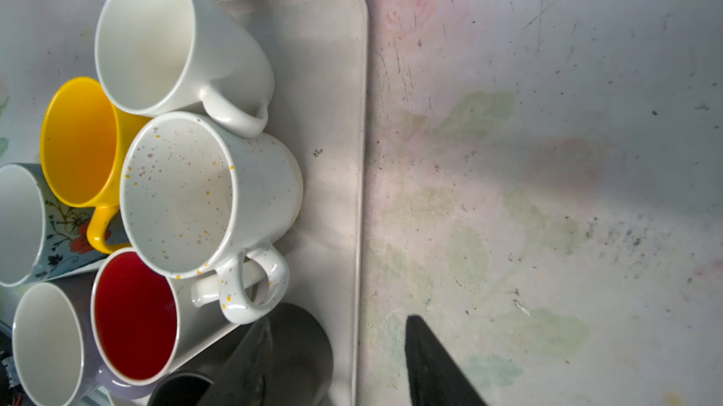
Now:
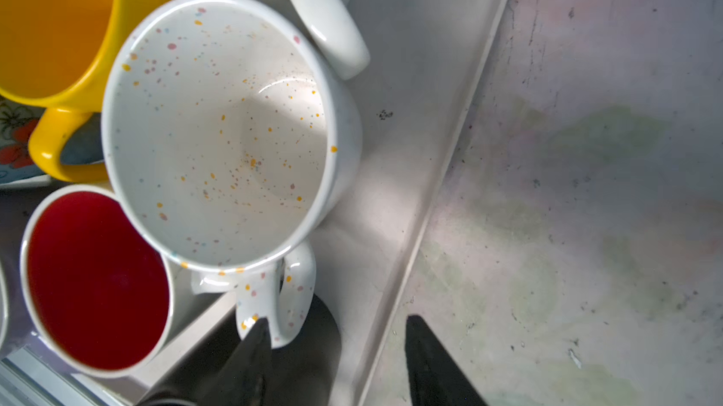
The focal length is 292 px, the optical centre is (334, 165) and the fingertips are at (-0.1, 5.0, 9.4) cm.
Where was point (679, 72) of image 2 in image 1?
[508, 55]
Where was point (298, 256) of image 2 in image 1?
[272, 263]
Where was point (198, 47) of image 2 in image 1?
[166, 150]
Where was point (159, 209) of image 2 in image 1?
[163, 254]
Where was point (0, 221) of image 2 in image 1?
[78, 293]
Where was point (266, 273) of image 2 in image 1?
[232, 267]
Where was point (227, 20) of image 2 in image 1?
[172, 128]
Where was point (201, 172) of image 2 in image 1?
[196, 230]
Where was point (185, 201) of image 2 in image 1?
[183, 248]
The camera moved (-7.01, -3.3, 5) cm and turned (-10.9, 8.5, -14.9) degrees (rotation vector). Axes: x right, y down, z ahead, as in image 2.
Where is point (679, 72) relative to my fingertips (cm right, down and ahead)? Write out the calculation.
Same point in image 1: (508, 55)
Lens distortion: small
With the camera's turn undone = (508, 55) rotated by (10.9, -8.5, 14.9) degrees = (493, 44)
Shift in x = 493 - 679 = -186 px
Pixels from centre = 493 - 334 = 159 px
Depth = (focal length * move right - pixels from centre * move ahead) / shift = (292 * (-7.01) - 159 * 5) / (-186) = (-2046.92 - 795) / (-186) = -2841.92 / (-186) = 15.3 cm
Right of the camera: about 18.2 cm
Down from the camera: about -4.7 cm
From the fingertips = (right, down, depth) - fingertips = (18.2, -4.7, 15.3) - (-0.1, 5.0, 9.4) = (18.3, -9.7, 5.9) cm
Between the fingers? no
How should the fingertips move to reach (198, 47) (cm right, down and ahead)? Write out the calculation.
Same point in image 1: (166, 150)
Lens distortion: small
With the camera's turn undone = (166, 150) rotated by (10.9, -8.5, 14.9) degrees = (112, 32)
Shift in x = 112 - 198 = -86 px
Pixels from centre = 112 - 334 = -222 px
Depth = (focal length * move right - pixels from centre * move ahead) / shift = (292 * (-7.01) - (-222) * 5) / (-86) = (-2046.92 - (-1110)) / (-86) = -936.92 / (-86) = 10.9 cm
Right of the camera: about -5.1 cm
Down from the camera: about -4.2 cm
From the fingertips = (right, down, depth) - fingertips = (-5.1, -4.2, 10.9) - (-0.1, 5.0, 9.4) = (-5.0, -9.2, 1.5) cm
Between the fingers? no
